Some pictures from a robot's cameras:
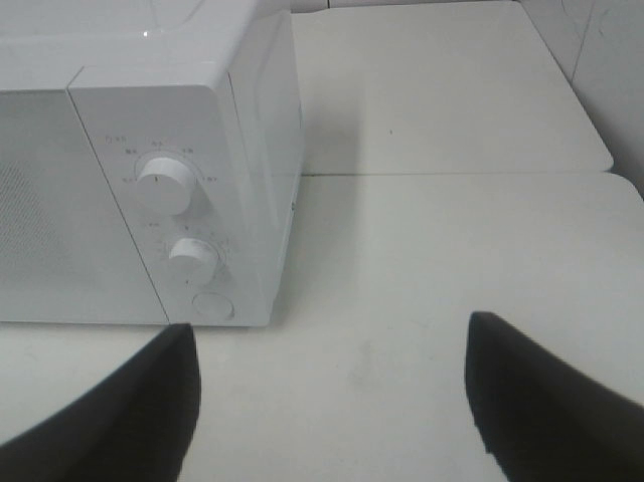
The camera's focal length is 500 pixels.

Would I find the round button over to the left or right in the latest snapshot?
Left.

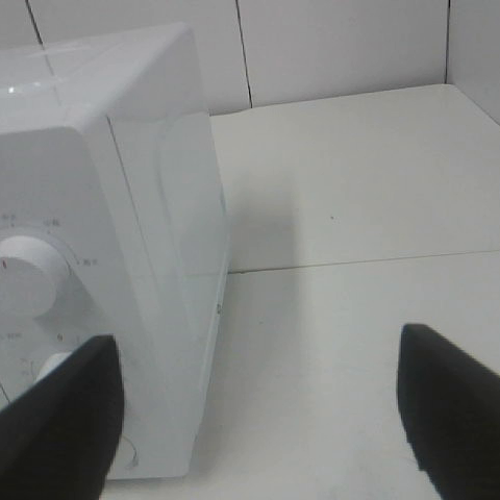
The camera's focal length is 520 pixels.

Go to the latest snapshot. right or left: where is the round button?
Left.

